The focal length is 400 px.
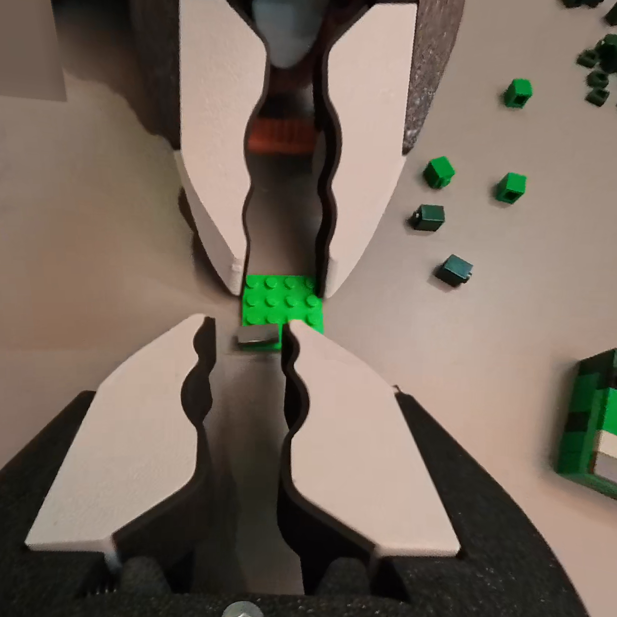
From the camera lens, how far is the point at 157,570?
0.051 m

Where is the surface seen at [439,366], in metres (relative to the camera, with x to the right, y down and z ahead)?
(0.050, 0.024, 0.167)

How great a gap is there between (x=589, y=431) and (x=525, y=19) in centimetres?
22.8

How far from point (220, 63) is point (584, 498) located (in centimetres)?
19.3

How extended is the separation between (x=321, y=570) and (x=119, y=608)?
0.125ft

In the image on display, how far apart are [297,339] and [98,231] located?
0.111 m

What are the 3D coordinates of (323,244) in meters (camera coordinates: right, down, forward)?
(0.004, -0.022, 0.152)

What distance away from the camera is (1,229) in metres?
0.158

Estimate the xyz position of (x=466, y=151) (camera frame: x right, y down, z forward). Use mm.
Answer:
(72, -73, 215)

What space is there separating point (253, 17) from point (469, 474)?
15.4cm

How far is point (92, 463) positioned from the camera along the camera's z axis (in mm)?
67

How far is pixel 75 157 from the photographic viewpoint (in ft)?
0.588

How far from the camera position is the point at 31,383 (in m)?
0.135

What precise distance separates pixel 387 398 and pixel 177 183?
0.463 feet

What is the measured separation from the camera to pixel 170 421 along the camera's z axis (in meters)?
0.079

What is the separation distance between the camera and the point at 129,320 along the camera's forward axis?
152 mm

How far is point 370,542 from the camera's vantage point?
6.1 centimetres

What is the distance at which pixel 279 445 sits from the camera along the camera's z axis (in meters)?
0.142
